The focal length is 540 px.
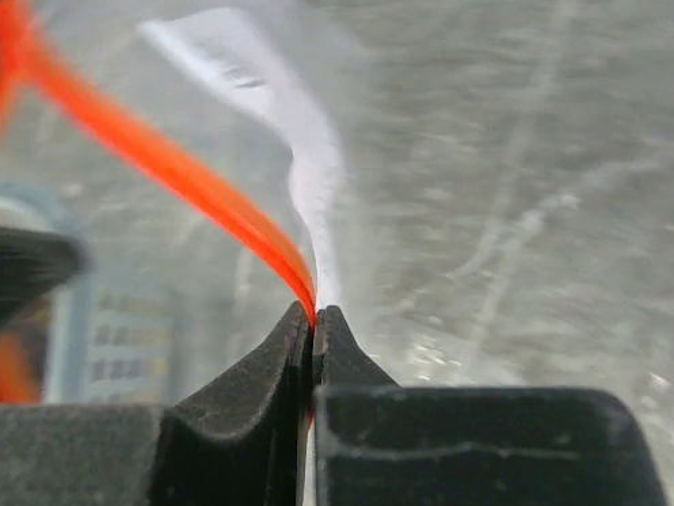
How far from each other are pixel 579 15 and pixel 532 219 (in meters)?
0.182

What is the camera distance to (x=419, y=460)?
32 millimetres

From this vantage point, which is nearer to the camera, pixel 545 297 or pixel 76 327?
pixel 76 327

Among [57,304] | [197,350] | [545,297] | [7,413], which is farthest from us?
[197,350]

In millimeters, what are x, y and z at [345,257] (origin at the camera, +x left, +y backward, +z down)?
(-7, -441, 3)

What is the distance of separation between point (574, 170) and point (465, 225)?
0.315ft

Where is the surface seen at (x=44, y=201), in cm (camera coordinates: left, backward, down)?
(16.6, -30.1, -2.9)

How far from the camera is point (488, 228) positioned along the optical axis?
0.425m

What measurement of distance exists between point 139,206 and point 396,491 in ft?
1.611

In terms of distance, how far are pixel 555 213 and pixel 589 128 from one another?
0.076 metres

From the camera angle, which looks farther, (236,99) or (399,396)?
(236,99)

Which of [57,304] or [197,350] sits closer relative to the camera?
[57,304]

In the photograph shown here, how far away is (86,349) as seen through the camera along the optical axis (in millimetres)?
302

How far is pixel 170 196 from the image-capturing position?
1.577 ft

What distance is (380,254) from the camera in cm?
43.6

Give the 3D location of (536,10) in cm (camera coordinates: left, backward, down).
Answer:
(-17.0, -45.1, -20.7)

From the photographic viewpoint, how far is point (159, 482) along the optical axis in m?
0.032

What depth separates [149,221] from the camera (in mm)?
479

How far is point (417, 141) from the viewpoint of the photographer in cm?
44.9

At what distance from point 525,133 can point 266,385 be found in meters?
0.402

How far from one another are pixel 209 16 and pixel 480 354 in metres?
0.391

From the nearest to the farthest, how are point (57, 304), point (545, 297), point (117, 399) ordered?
point (57, 304)
point (117, 399)
point (545, 297)

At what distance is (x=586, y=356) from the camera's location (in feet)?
1.293
